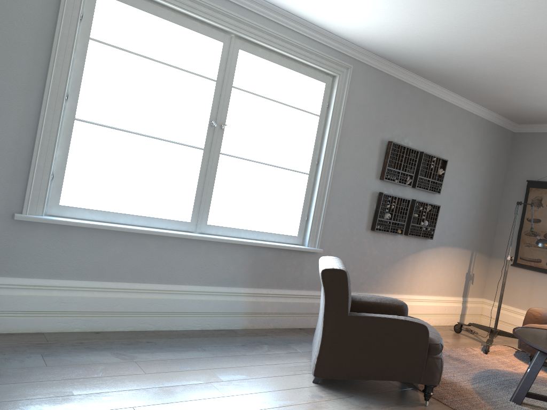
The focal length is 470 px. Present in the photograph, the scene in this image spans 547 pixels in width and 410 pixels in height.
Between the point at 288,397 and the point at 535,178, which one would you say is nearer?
the point at 288,397

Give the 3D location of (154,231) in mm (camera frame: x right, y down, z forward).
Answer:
(-891, 220, 3537)

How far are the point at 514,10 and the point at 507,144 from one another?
3.49 m

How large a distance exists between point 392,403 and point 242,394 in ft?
3.32

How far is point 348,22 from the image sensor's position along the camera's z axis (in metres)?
3.97

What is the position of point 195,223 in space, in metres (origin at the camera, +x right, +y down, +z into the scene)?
(-0.63, 0.17, 3.84)

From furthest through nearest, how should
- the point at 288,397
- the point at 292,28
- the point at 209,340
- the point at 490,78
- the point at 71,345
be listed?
the point at 490,78 → the point at 292,28 → the point at 209,340 → the point at 71,345 → the point at 288,397

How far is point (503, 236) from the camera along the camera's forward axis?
6343 mm

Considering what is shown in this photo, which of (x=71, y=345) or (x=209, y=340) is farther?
(x=209, y=340)

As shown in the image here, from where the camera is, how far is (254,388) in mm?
2903

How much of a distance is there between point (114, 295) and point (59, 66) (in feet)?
5.34

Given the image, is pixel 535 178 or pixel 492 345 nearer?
pixel 492 345

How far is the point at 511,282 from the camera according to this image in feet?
20.3

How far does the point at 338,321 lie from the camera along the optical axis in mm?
3123

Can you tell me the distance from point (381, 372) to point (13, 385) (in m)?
2.15

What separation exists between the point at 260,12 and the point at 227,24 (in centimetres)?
34

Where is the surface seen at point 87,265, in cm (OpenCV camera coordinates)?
(-132, 45, 335)

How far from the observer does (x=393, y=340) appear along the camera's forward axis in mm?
3091

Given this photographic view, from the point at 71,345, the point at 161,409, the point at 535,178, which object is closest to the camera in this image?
the point at 161,409

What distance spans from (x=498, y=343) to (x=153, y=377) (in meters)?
4.31

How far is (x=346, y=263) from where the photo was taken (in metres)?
4.85

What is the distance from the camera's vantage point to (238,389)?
112 inches

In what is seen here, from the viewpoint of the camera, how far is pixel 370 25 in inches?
155
